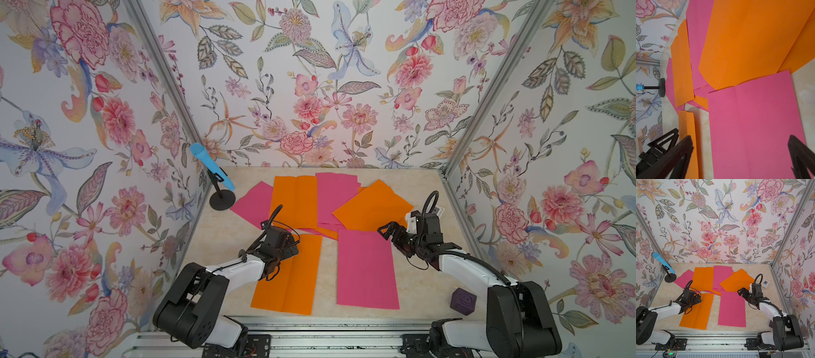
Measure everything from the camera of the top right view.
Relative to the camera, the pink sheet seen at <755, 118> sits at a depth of 7.0 in.
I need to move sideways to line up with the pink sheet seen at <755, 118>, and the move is 1.0 in to the right.
